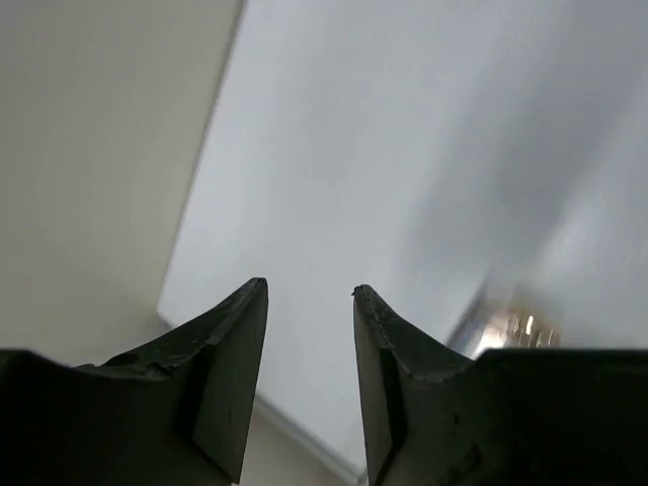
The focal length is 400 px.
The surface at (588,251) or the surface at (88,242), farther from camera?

the surface at (88,242)

